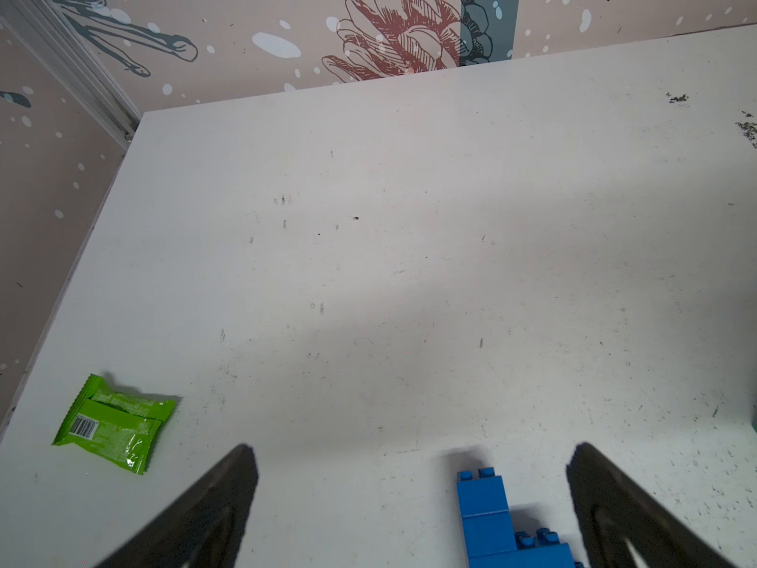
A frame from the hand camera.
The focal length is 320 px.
- How far off is the green packet from the hand's fingertips? [millimeters]
- 304 mm
